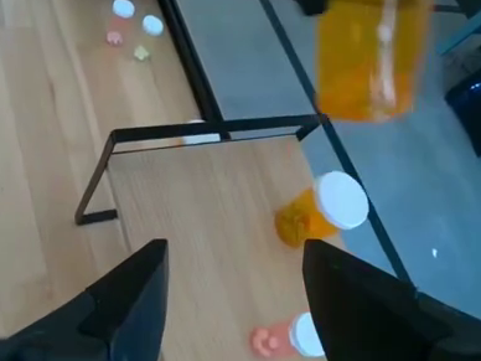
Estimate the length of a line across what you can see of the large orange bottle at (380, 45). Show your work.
True size ≈ 4.1 cm
Edges: (319, 34), (424, 53)
Size in pixels = sqrt((424 - 319)^2 + (53 - 34)^2) = 107 px
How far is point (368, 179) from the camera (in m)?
1.883
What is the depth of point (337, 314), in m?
0.085
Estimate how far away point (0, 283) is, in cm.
37.6
